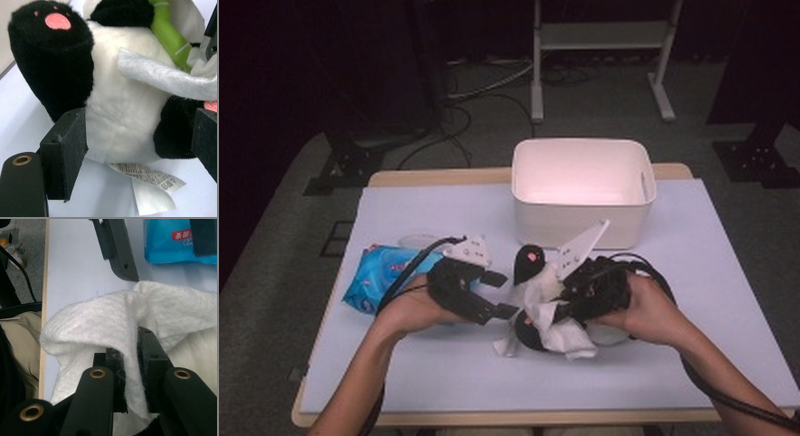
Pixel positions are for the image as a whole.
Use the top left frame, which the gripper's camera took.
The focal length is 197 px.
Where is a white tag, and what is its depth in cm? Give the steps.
Location: (148, 176)
Edge pixels: (136, 204), (149, 168)
Apparent size = sqrt((149 - 136)**2 + (204 - 168)**2) = 38 px
True size ~ 3.7 cm
Distance = focal length * true size / apparent size = 197 * 3.7 / 38 = 19.2 cm
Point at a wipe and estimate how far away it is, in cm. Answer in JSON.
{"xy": [166, 74], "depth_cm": 11.1}
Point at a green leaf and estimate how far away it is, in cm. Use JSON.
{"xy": [166, 31], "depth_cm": 14.8}
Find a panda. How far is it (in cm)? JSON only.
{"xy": [121, 100], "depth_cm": 13.5}
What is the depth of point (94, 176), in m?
0.20
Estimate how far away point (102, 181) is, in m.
0.20
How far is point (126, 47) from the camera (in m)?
0.14
